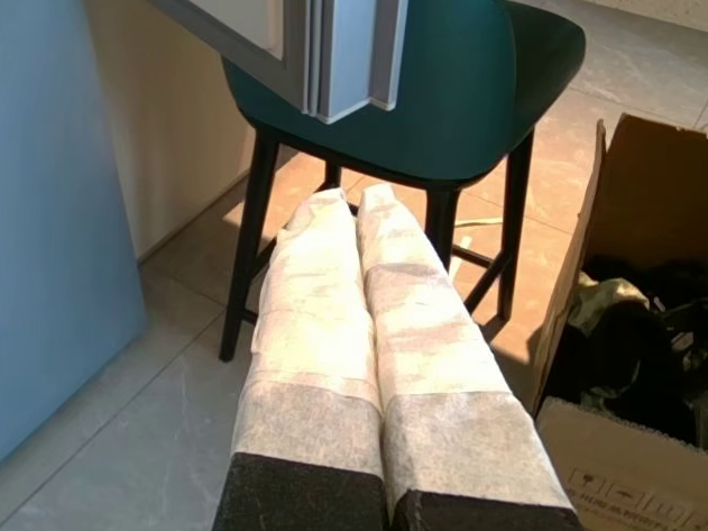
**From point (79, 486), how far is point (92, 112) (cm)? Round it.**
60 centimetres

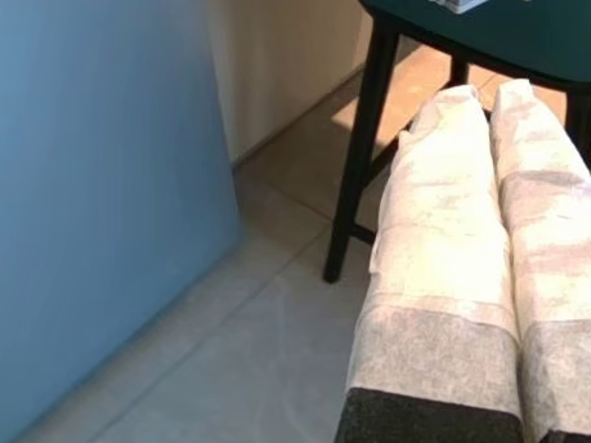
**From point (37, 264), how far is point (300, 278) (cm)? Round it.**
43 centimetres

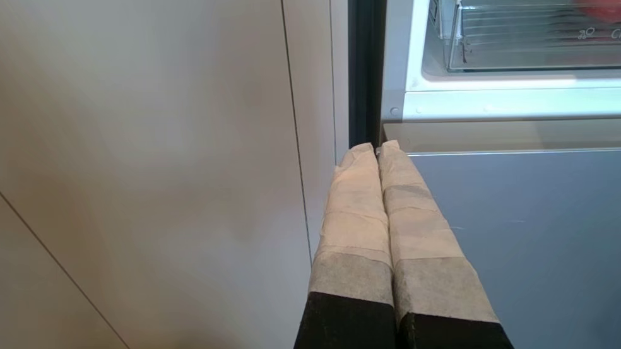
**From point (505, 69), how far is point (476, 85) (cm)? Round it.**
4 centimetres

